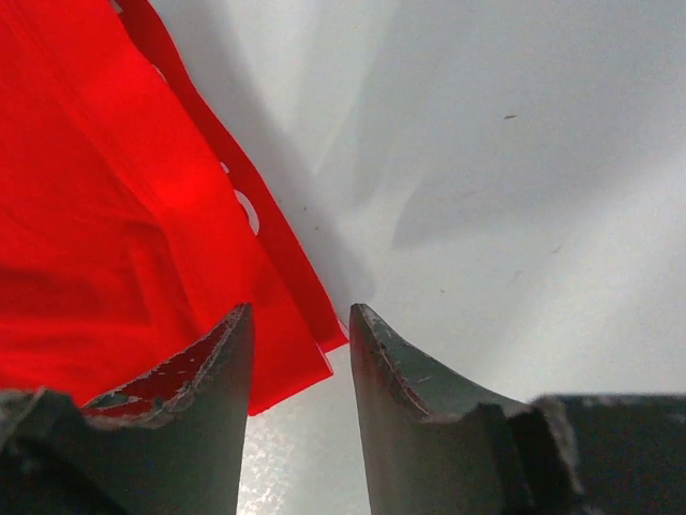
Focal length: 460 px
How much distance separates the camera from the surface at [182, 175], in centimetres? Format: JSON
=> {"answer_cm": 15.1}
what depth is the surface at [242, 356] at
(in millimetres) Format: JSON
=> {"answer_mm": 116}
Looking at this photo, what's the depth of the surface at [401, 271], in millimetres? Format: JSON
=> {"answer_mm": 171}
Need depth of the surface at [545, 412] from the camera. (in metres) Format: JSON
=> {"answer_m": 0.038}
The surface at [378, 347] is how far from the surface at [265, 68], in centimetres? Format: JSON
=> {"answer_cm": 9.9}
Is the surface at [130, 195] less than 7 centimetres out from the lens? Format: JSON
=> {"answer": false}
